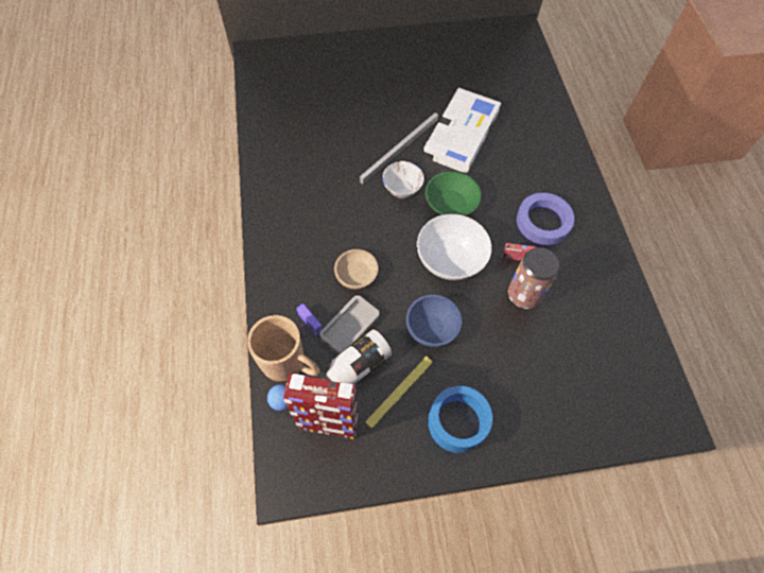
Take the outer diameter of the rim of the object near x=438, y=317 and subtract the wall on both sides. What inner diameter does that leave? 9 centimetres
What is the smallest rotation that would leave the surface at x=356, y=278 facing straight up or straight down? 0 degrees
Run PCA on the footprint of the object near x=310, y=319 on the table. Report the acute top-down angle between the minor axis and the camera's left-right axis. 42 degrees
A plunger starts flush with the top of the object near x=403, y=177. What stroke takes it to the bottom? 4 centimetres
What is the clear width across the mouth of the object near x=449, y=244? 14 centimetres
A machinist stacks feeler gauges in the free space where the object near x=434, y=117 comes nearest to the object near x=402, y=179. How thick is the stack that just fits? 3 centimetres
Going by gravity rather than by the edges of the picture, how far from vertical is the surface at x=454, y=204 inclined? 90 degrees
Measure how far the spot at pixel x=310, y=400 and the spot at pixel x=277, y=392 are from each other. 18 centimetres
